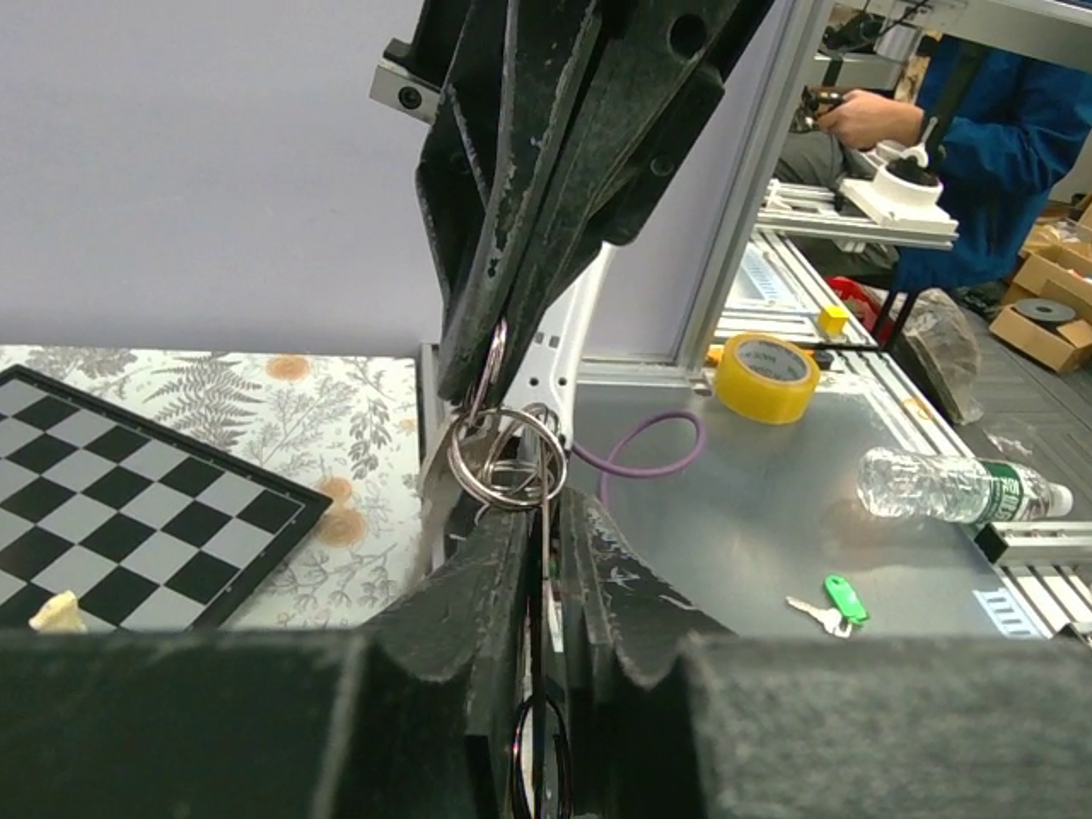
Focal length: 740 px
(1) Is a finger opening of 0.02 m too small for the bottle?
Solution: Yes
(2) Right or left? Which way must the bottle be moved for it to appear horizontally centred in the photo?
Solution: left
(3) Considering only horizontal position, should the silver key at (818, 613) be moved right or left to be centred in the frame?
Solution: left
